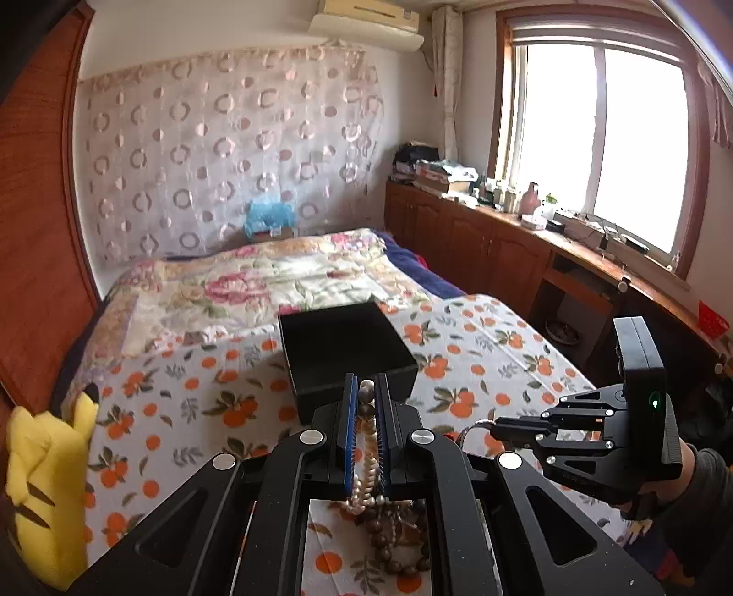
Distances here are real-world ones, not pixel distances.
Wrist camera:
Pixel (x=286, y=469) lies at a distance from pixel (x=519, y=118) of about 2247 millimetres.
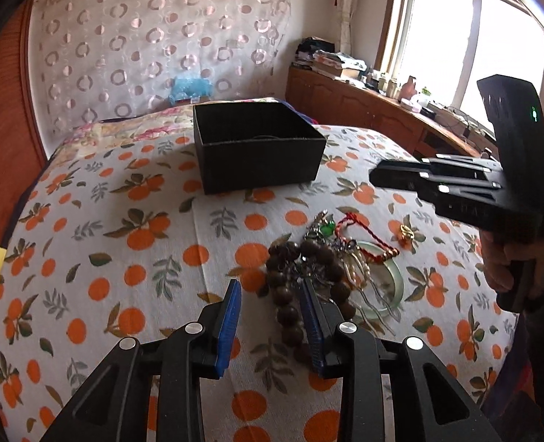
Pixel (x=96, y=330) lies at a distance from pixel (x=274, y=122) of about 317 millimetres.
